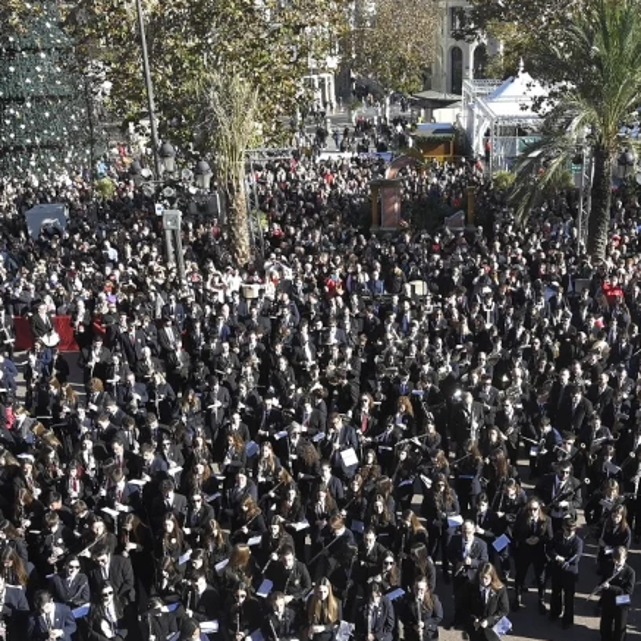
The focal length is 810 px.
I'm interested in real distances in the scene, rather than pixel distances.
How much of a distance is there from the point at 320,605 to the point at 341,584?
36.2 inches

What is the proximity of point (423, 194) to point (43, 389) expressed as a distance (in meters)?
17.7

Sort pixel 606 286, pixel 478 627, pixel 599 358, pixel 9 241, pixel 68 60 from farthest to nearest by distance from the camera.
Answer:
pixel 68 60
pixel 9 241
pixel 606 286
pixel 599 358
pixel 478 627

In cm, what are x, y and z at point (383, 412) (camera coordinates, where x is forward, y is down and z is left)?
(1337, 155, -106)

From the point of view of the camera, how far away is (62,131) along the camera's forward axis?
34.3 meters

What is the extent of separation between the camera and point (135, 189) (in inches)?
1287

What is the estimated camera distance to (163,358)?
15.4 m

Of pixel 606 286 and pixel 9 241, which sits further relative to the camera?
pixel 9 241

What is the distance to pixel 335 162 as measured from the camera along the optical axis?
39.4m

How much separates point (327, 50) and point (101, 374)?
16.5 metres

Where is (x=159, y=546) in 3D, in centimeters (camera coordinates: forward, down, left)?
(973, 270, 191)

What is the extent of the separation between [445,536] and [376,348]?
5.50 m

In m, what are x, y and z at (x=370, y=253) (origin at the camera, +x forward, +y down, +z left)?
(21.58, -1.79, -1.36)

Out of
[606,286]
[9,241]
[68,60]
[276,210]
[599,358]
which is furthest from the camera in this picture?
[68,60]

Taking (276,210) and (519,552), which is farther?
(276,210)

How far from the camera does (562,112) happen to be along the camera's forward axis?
19360 mm

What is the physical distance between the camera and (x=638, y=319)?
15.2m

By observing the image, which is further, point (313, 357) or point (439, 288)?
point (439, 288)

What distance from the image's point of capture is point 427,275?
2017 centimetres

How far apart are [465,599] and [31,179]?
2845 centimetres

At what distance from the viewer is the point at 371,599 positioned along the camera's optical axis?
8.07 m

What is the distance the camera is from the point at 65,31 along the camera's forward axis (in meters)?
35.3

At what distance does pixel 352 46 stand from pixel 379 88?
11146 millimetres
